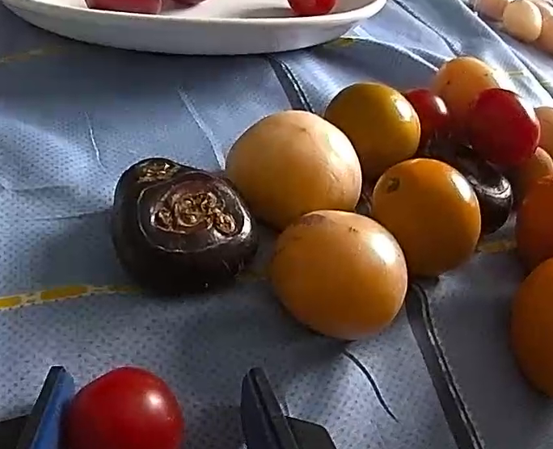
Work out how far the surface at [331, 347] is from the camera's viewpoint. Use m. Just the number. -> 0.145
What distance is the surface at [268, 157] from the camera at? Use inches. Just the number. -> 6.3
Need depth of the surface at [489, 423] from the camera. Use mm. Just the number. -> 137
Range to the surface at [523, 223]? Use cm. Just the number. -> 17.7
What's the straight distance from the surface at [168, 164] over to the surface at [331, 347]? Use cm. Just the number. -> 7.7
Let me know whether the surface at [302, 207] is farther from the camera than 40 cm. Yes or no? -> No
